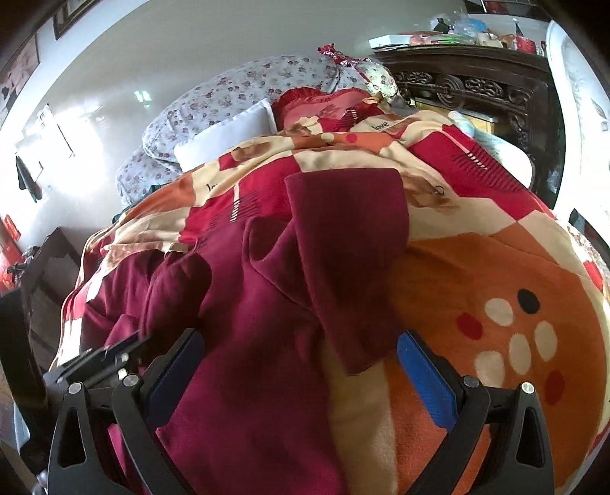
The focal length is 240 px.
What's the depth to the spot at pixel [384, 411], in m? 0.145
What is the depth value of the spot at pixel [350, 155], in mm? 399
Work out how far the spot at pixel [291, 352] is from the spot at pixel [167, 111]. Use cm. 105.1
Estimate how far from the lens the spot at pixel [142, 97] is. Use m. 0.775
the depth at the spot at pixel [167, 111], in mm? 718
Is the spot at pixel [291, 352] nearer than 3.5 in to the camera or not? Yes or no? no
